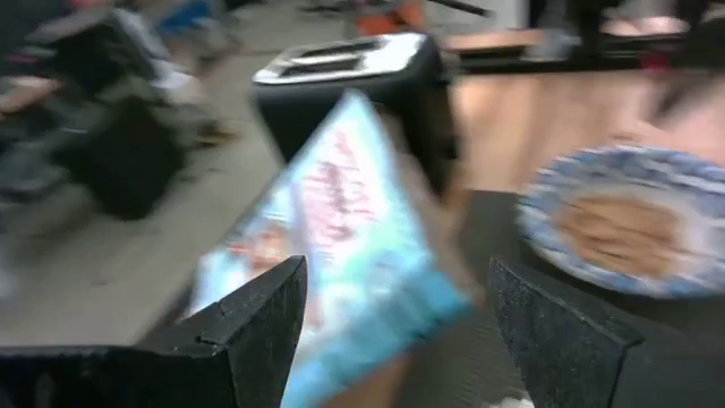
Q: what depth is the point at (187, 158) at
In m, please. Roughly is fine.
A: 2.63 m
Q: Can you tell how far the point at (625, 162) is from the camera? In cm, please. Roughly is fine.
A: 38 cm
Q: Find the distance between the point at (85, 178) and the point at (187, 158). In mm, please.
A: 693 mm
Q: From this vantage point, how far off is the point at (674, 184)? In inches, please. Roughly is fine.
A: 14 in
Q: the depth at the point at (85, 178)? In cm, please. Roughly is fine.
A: 203 cm
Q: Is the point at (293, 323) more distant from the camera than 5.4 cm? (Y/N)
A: Y
